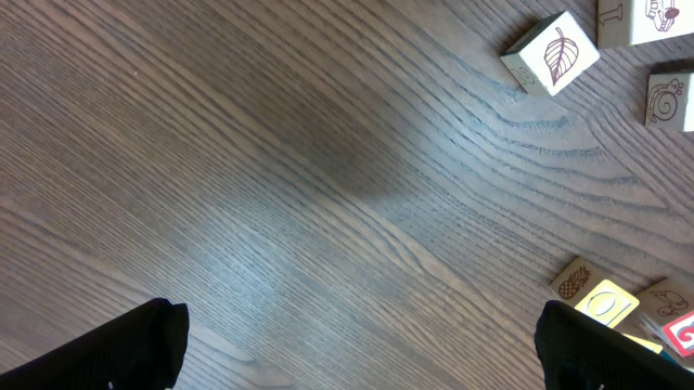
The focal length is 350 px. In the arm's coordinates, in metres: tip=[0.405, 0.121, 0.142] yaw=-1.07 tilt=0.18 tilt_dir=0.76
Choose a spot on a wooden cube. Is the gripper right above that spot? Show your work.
Wooden cube: pixel (553, 53)
Where the gripper would land: (357, 186)
Gap right in the image ~ 0.099 m
Gap up in the image ~ 0.081 m
Image right, in the arm's axes = (cos(yaw), sin(yaw)) = (cos(-1.07), sin(-1.07)) = (0.480, -0.877)
Image up, in the arm's axes = (-sin(yaw), cos(yaw)) = (0.877, 0.480)
Move = gap right * image right + gap up * image up = 0.099 * (0.480, -0.877) + 0.081 * (0.877, 0.480) = (0.119, -0.048) m
New position = tip + move = (0.405, 0.121) + (0.119, -0.048) = (0.524, 0.073) m
Length of the move = sqrt(0.119**2 + (-0.048)**2) = 0.128 m
Lined up (within 0.02 m)? 0.128 >= 0.02, so no
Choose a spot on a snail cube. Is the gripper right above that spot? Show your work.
Snail cube: pixel (670, 91)
Where the gripper would land: (357, 186)
Gap right in the image ~ 0.169 m
Gap up in the image ~ 0.064 m
Image right, in the arm's axes = (cos(yaw), sin(yaw)) = (cos(-1.07), sin(-1.07)) = (0.480, -0.877)
Image up, in the arm's axes = (-sin(yaw), cos(yaw)) = (0.877, 0.480)
Move = gap right * image right + gap up * image up = 0.169 * (0.480, -0.877) + 0.064 * (0.877, 0.480) = (0.137, -0.117) m
New position = tip + move = (0.405, 0.121) + (0.137, -0.117) = (0.542, 0.004) m
Length of the move = sqrt(0.137**2 + (-0.117)**2) = 0.180 m
Lined up (within 0.02 m)? 0.180 >= 0.02, so no
